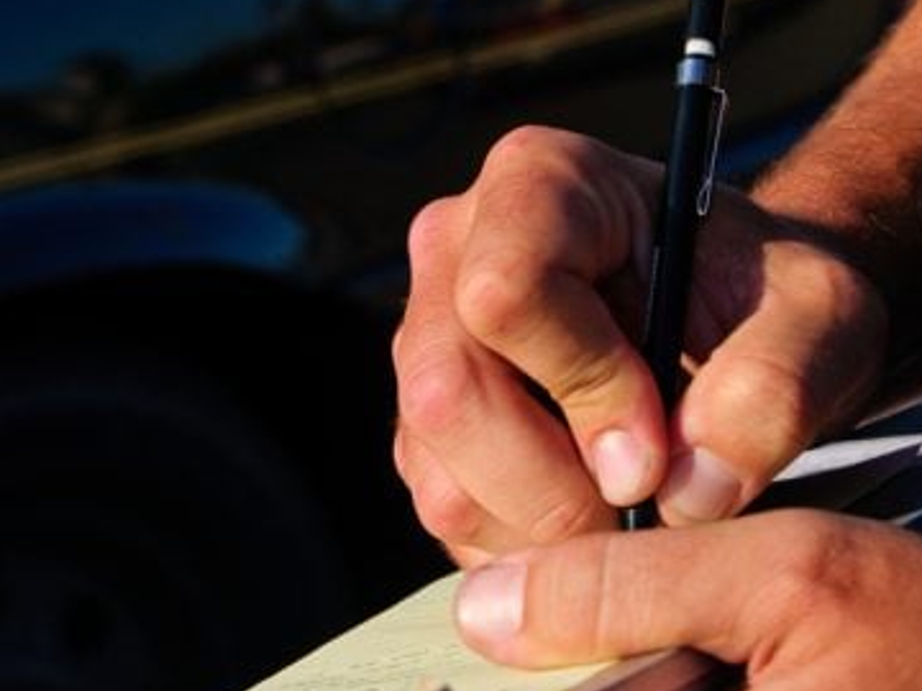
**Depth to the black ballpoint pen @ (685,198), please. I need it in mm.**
923 mm

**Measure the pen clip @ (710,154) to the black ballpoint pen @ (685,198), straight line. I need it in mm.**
17 mm

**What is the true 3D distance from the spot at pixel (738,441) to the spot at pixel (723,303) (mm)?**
61 mm

